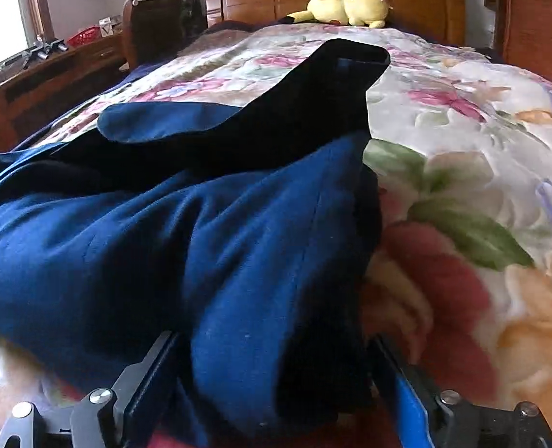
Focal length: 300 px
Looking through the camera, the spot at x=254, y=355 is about 8.2 centimeters away.
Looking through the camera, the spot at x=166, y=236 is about 11.3 centimeters away.
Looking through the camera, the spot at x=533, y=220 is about 18.1 centimeters away.
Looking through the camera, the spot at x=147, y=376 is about 7.6 centimeters away.
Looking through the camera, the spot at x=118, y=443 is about 5.2 centimeters away.
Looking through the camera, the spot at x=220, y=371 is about 8.6 centimeters away.
